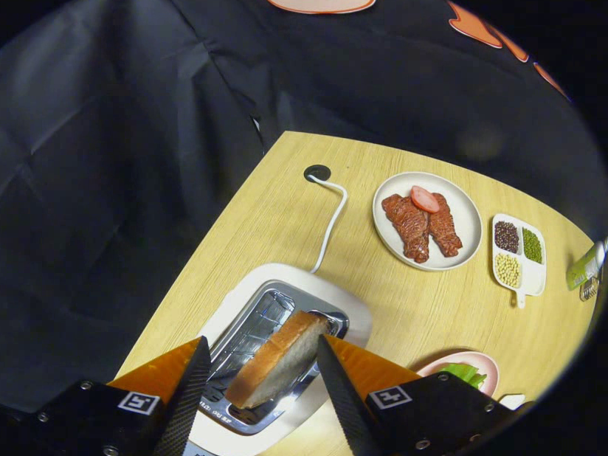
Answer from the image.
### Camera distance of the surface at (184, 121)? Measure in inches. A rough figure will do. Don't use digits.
twenty-four inches

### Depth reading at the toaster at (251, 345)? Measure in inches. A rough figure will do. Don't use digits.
seven inches

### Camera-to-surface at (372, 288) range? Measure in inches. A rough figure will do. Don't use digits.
thirteen inches

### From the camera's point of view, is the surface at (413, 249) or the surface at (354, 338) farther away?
the surface at (413, 249)

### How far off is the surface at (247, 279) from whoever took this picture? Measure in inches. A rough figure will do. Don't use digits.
eight inches

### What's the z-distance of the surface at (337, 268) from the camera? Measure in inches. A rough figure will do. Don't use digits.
fifteen inches

